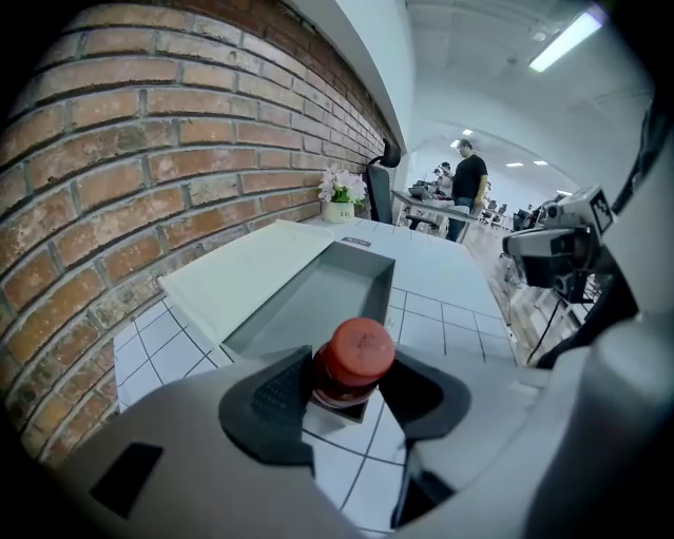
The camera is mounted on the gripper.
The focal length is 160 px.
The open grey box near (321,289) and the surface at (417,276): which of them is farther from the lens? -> surface at (417,276)
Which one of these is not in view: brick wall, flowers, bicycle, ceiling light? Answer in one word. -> Bicycle
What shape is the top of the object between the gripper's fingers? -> Round, like a disc
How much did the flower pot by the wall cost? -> I can't tell the price of the flower pot from a photo.
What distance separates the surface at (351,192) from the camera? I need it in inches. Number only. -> 19.6
